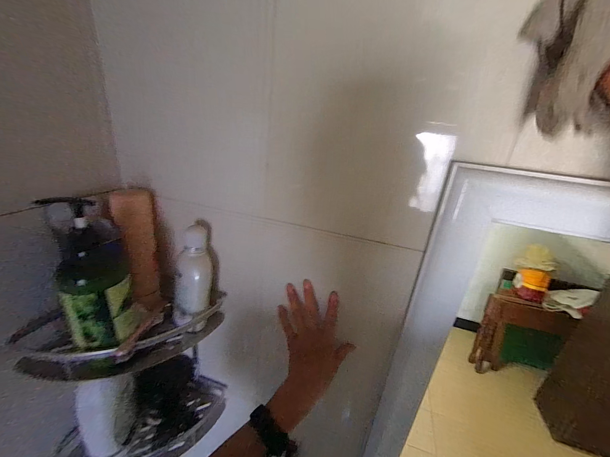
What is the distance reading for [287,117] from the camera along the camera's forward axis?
37.9cm

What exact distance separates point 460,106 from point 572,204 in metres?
0.162

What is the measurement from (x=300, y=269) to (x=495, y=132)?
1.072 ft

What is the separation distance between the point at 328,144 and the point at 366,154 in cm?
6.0

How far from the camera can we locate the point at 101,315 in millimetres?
360

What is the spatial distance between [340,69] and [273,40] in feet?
0.308

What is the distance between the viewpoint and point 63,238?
335 mm

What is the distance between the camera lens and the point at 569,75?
216mm

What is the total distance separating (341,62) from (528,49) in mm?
203

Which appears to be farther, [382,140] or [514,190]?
[382,140]

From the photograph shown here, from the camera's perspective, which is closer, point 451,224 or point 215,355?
point 451,224

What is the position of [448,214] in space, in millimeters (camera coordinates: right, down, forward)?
(179, -18, 331)

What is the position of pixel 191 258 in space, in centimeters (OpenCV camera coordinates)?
(-19.0, 5.0, 44.6)

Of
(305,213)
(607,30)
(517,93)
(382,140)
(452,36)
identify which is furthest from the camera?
(305,213)

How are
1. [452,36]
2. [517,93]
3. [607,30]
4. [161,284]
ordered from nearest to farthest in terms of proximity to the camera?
[607,30], [517,93], [452,36], [161,284]

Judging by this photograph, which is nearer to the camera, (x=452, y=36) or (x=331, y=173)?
(x=452, y=36)

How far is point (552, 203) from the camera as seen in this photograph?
0.945ft

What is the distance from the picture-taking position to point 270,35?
332mm

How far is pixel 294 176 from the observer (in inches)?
16.36

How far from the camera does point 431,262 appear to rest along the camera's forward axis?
0.356 m

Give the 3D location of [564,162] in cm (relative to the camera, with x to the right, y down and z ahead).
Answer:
(28.1, -7.2, 28.7)

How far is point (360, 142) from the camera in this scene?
1.323ft

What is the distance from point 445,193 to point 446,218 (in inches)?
1.27
